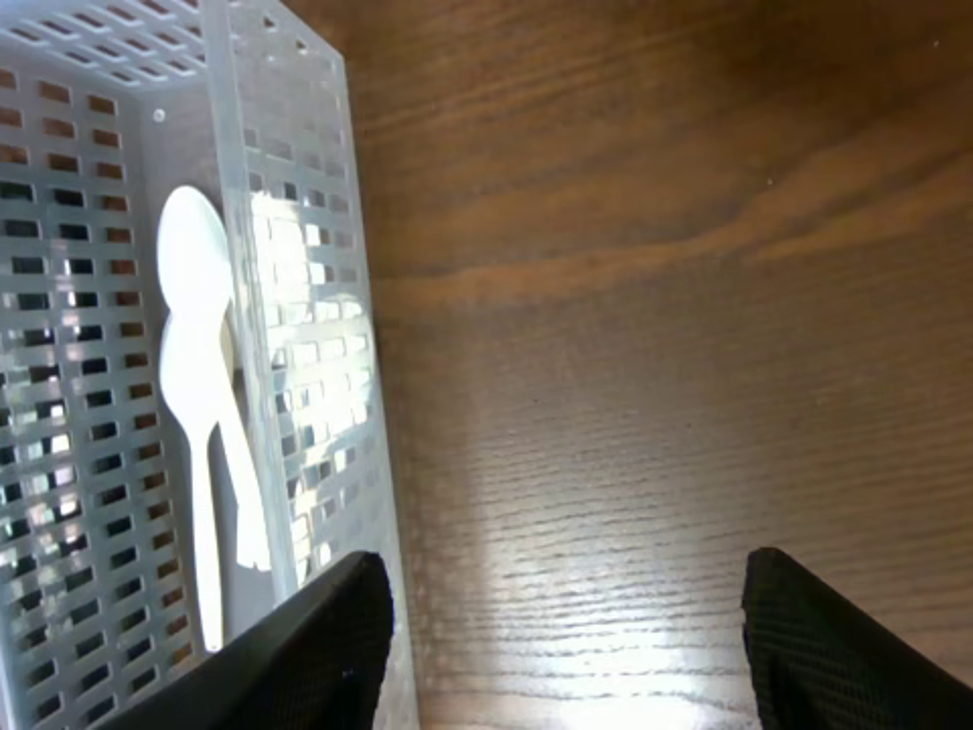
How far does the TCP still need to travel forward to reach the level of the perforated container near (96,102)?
approx. 9.2 inches

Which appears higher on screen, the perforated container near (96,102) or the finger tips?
the perforated container near (96,102)

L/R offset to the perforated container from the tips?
8.0 inches to the left

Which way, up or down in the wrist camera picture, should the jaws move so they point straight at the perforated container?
up

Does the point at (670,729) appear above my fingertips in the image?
no

